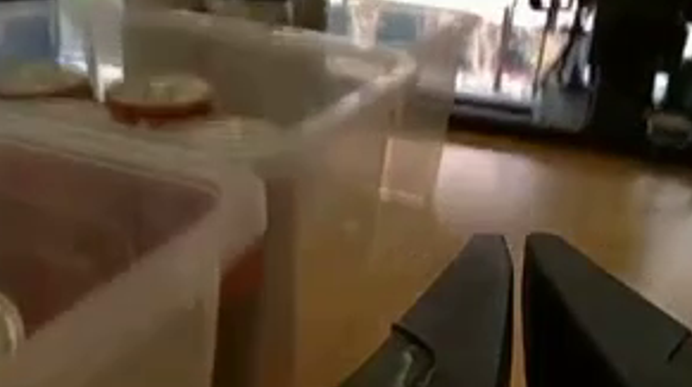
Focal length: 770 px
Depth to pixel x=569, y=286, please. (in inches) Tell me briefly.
Roughly 3.4 inches.
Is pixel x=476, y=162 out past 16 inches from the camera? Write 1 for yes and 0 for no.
1
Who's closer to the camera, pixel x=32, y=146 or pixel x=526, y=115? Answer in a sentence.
It looks like pixel x=32, y=146 is nearer.
